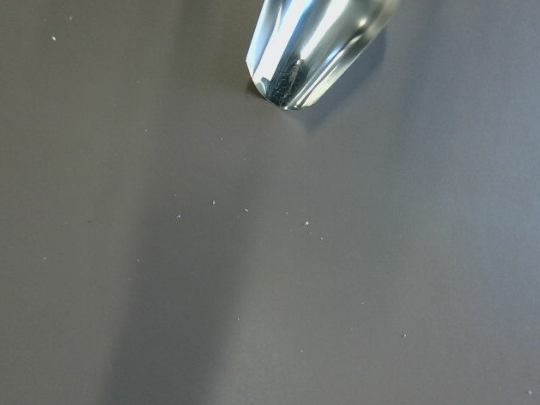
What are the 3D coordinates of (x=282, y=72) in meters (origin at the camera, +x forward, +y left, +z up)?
(0.322, -0.010, 0.106)

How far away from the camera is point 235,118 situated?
34.0cm

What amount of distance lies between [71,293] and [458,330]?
0.326 meters

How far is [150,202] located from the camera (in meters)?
0.342

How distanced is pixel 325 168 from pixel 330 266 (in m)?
0.082

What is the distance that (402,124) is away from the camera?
13.08 inches

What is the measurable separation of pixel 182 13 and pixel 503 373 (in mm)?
405

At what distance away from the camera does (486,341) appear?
321 millimetres

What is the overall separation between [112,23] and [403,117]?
0.266 metres

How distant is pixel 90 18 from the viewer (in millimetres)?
351

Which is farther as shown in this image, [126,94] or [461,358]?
[126,94]

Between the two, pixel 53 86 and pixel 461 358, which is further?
pixel 53 86

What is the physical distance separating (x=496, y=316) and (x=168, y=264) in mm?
274

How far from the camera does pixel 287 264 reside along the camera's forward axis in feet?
1.092

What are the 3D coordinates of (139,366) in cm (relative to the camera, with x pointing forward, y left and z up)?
(33.6, 11.0, -13.9)

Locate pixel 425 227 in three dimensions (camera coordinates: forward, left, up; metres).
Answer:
(0.328, -0.128, -0.021)

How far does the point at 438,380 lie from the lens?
1.057 feet

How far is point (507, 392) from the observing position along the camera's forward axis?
0.319m

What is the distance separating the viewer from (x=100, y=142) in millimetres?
346

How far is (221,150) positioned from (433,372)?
25.3 cm
